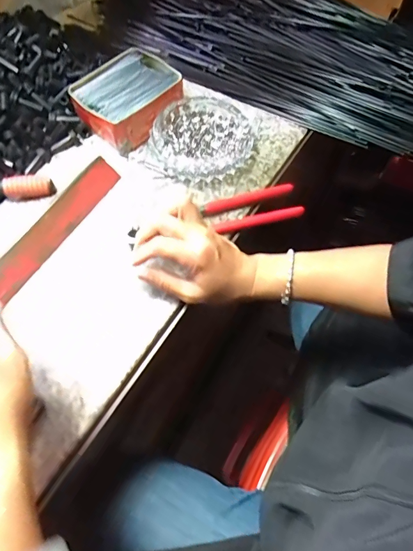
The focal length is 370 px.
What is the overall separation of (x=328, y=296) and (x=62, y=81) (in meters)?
0.443

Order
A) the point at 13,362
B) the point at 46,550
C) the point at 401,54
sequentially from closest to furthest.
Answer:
the point at 46,550 < the point at 13,362 < the point at 401,54

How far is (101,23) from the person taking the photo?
25.51 inches

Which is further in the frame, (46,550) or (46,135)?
(46,135)

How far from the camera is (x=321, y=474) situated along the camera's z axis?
354 millimetres

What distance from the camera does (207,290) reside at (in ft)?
1.166

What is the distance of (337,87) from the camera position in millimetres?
510

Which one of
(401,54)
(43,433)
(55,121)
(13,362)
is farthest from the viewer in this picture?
(401,54)

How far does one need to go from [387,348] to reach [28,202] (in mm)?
503

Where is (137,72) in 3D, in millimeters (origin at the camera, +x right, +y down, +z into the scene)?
(-91, -270, 493)

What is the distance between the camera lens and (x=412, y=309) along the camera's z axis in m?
0.339

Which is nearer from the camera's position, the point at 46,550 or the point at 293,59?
the point at 46,550

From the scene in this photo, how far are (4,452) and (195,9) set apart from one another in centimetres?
68.9

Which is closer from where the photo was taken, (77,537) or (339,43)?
(77,537)

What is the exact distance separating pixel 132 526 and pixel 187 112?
1.645 feet

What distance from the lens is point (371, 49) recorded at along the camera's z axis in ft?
1.773

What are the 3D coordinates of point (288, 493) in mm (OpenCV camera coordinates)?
(80, 215, 365)

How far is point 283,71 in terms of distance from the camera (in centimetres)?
53.3

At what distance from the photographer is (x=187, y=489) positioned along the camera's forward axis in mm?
443

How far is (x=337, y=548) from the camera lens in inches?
9.55

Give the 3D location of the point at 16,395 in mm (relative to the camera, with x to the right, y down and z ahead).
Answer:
(-120, 76, 235)

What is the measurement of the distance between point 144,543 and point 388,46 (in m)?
0.726

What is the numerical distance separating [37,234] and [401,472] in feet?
1.291
